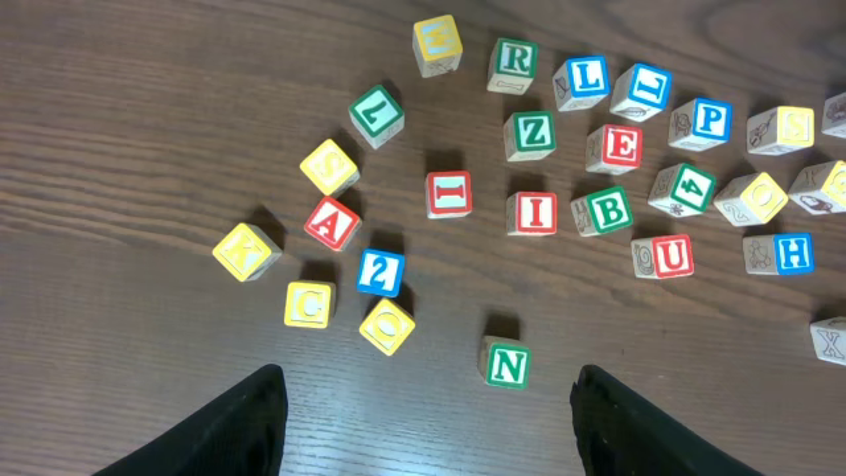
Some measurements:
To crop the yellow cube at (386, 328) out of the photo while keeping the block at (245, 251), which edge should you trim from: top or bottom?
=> bottom
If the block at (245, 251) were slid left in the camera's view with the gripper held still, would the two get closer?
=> no
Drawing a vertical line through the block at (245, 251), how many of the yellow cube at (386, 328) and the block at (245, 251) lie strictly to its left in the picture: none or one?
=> none
